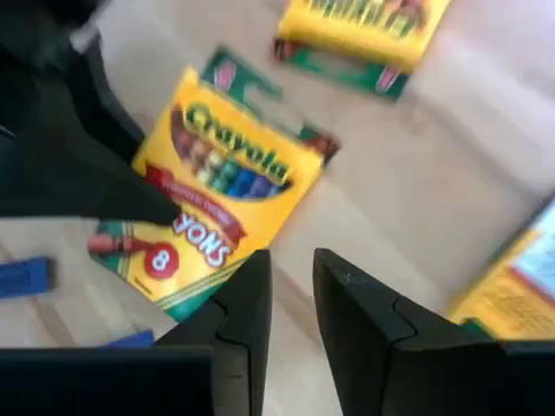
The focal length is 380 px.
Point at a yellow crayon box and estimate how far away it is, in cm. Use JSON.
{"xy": [235, 168], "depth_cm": 17.9}
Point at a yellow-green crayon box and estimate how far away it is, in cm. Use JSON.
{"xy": [554, 294], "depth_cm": 13.7}
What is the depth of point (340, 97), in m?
0.185
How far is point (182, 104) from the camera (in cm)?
18.6
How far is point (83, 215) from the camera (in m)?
0.158
